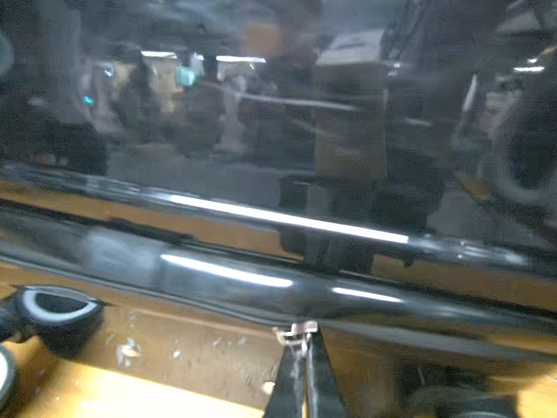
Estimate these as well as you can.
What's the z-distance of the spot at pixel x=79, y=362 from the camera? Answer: 19.7 cm.
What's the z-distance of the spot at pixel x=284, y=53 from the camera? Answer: 6.7 cm.
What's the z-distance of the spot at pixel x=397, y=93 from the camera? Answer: 6.4 cm.
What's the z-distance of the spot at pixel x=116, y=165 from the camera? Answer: 8.9 cm.
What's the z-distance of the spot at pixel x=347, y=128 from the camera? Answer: 6.8 cm.
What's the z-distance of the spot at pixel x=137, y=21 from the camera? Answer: 7.3 cm.
